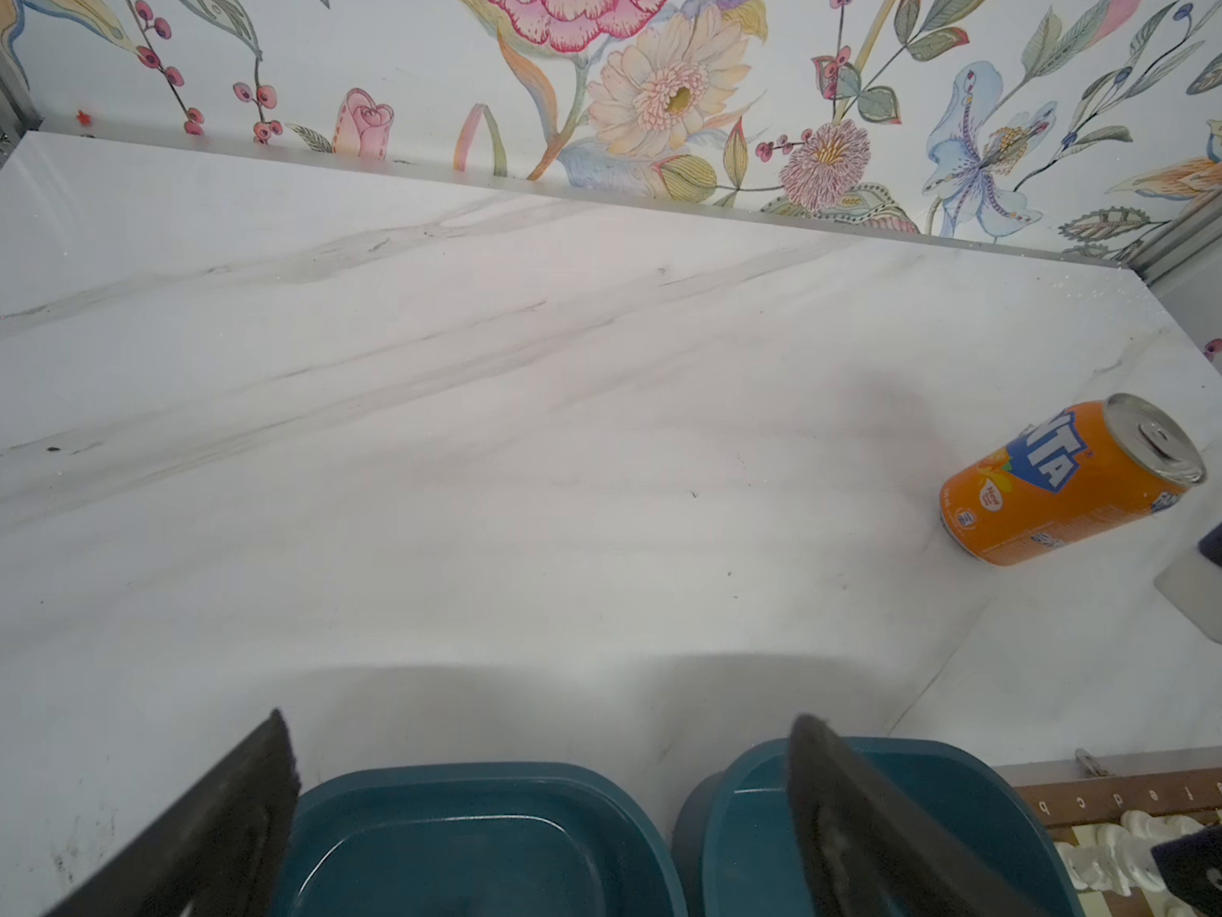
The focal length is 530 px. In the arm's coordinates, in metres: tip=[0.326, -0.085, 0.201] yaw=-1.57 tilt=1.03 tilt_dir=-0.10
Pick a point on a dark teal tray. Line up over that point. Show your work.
Dark teal tray: pixel (483, 845)
Spot straight below the gripper: (477, 781)
Offset right in the image ≈ 0.010 m
Offset up in the image ≈ -0.022 m
Image right, in the arm's axes = (cos(yaw), sin(yaw)) = (cos(-1.57), sin(-1.57)) = (0.001, -1.000)
Image up, in the arm's axes = (-sin(yaw), cos(yaw)) = (1.000, 0.001)
Move = offset right × image right + offset up × image up = 0.010 × (0.001, -1.000) + (-0.022) × (1.000, 0.001) = (-0.022, -0.010) m
Goal = tip + move = (0.326, -0.085) + (-0.022, -0.010) = (0.304, -0.095) m
Length of the move = √((-0.022)² + (-0.010)²) = 0.024 m
Lined up before moving (within 0.02 m)? 0.024 ≥ 0.02, so no
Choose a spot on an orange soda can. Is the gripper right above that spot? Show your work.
Orange soda can: pixel (1108, 462)
Spot straight below the gripper: (477, 781)
Offset right in the image ≈ 0.331 m
Offset up in the image ≈ 0.137 m
Image right, in the arm's axes = (cos(yaw), sin(yaw)) = (cos(-1.57), sin(-1.57)) = (0.001, -1.000)
Image up, in the arm's axes = (-sin(yaw), cos(yaw)) = (1.000, 0.001)
Move = offset right × image right + offset up × image up = 0.331 × (0.001, -1.000) + 0.137 × (1.000, 0.001) = (0.137, -0.331) m
Goal = tip + move = (0.326, -0.085) + (0.137, -0.331) = (0.463, -0.416) m
Length of the move = √(0.137² + (-0.331)²) = 0.358 m
Lined up (within 0.02 m)? 0.358 ≥ 0.02, so no
